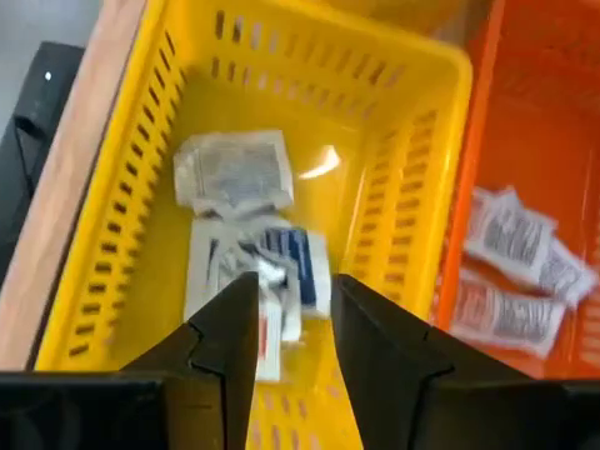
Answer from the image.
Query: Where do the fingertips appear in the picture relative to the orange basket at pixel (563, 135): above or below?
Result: below
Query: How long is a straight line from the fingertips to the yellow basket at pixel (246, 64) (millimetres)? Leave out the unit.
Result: 110
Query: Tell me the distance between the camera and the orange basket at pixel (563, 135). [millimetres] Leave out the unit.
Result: 205
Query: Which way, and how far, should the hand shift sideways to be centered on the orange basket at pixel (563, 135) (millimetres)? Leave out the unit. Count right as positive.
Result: 144
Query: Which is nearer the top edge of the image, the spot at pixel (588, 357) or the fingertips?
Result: the fingertips
